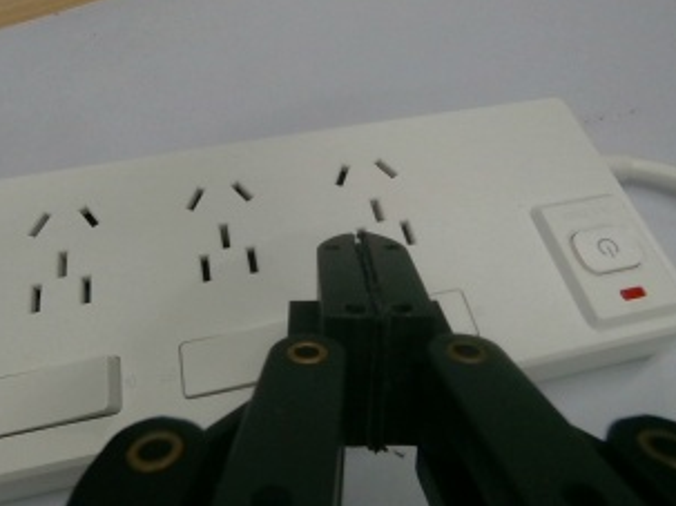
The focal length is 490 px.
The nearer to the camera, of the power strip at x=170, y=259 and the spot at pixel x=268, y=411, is the spot at pixel x=268, y=411.
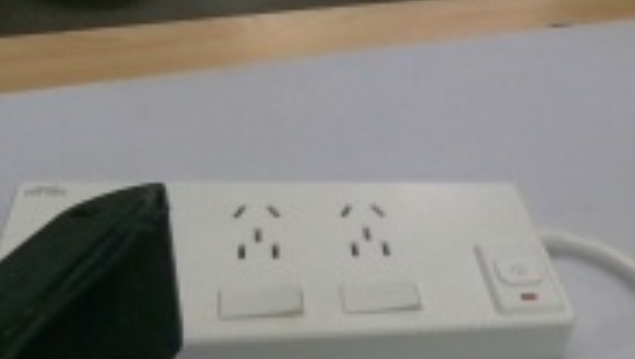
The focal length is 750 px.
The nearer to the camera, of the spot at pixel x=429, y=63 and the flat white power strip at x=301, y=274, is the flat white power strip at x=301, y=274.
